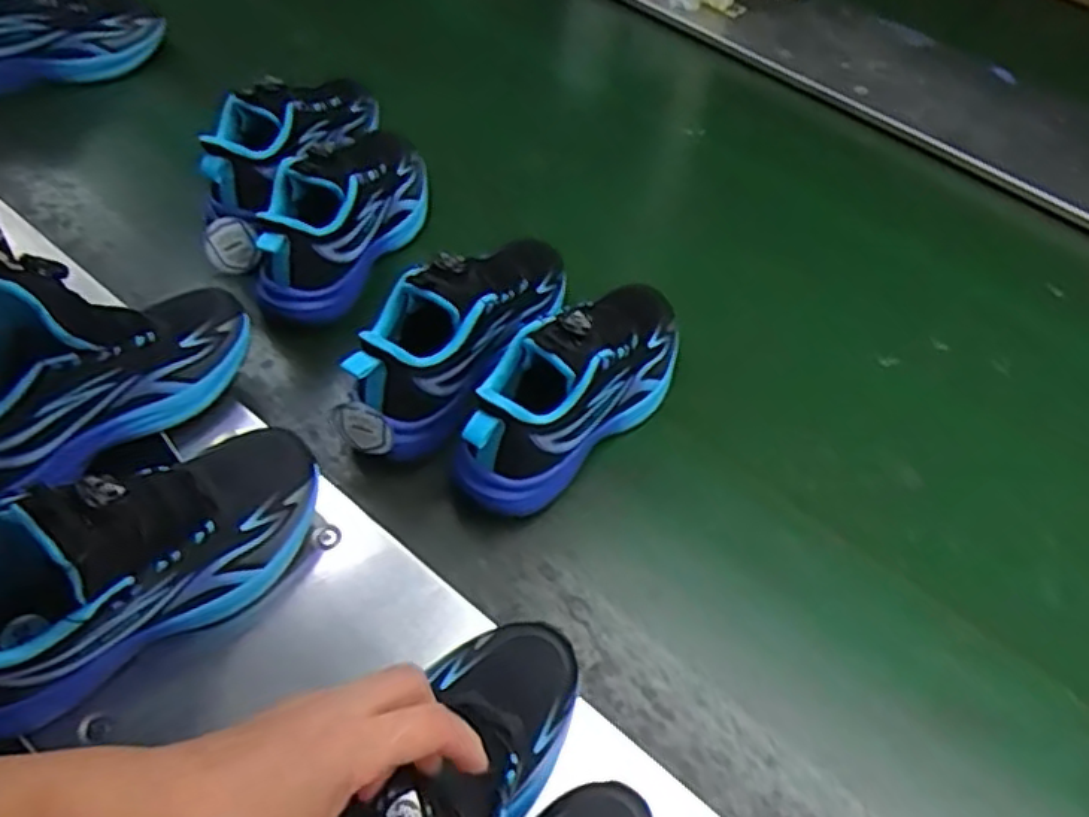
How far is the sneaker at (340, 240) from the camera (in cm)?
76.4
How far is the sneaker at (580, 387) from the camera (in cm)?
64.9
